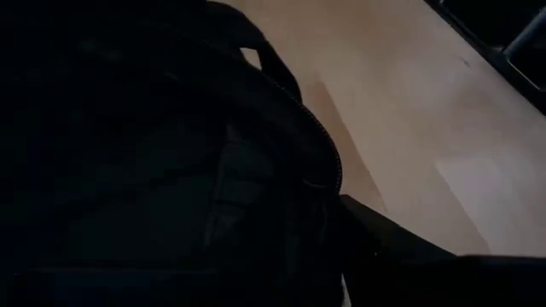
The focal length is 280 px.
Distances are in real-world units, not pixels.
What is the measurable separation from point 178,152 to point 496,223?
0.174 metres

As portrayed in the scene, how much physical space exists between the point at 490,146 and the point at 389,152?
7.4 cm

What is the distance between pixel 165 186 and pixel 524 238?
186mm

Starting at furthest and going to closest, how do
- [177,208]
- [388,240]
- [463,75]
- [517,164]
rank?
[463,75] → [517,164] → [177,208] → [388,240]

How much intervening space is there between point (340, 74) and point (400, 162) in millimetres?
73

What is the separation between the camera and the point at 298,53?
7.66 inches

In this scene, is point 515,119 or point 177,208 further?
point 515,119

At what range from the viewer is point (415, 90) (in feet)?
0.632

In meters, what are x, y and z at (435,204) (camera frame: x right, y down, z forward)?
(0.084, 0.025, 0.143)

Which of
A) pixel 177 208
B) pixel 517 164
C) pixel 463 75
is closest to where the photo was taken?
pixel 177 208

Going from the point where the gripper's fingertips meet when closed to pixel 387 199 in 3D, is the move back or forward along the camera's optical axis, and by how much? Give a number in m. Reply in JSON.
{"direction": "forward", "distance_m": 0.031}

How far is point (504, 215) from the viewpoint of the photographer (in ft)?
0.480

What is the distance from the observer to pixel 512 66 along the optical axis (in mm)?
224

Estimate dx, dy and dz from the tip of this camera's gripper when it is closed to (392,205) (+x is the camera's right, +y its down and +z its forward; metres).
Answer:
(0.049, 0.006, 0.029)

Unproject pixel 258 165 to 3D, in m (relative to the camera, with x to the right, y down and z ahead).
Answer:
(-0.008, 0.005, 0.146)

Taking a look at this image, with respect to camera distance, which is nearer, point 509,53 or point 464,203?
point 464,203

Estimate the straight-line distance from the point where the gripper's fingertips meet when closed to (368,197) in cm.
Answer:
4.8

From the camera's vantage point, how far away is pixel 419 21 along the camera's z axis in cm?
24.8

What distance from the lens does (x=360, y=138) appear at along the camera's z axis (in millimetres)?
160

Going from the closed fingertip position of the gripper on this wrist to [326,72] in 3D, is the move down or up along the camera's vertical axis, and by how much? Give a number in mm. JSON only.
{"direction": "up", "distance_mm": 76}

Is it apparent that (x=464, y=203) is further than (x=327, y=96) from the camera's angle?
No

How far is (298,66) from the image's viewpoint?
0.614 feet

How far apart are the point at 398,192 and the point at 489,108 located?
0.375 feet

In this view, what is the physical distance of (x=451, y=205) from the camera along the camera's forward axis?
145mm

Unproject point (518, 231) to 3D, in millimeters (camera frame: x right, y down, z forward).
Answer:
(126, 39, 142)

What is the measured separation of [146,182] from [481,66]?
26.3cm

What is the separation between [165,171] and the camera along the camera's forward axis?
14.6cm
